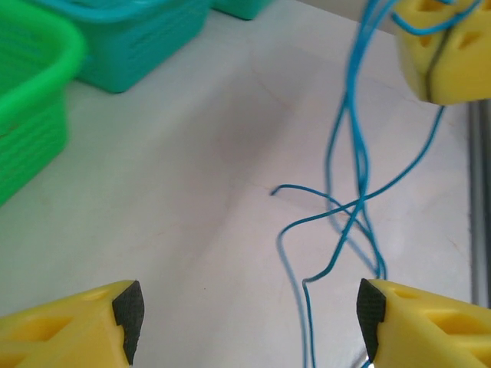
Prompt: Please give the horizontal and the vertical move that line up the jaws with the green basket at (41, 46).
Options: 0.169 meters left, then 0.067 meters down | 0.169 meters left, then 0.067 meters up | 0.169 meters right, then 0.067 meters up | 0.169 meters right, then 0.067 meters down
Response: 0.169 meters left, then 0.067 meters up

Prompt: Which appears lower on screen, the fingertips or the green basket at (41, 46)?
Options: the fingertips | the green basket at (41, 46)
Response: the fingertips

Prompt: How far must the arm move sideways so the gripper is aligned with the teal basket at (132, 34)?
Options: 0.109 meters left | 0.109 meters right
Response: 0.109 meters left

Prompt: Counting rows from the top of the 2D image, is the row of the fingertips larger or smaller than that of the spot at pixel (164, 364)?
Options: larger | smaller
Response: smaller

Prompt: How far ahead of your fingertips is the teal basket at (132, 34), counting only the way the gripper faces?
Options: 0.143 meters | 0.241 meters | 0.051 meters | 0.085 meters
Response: 0.241 meters

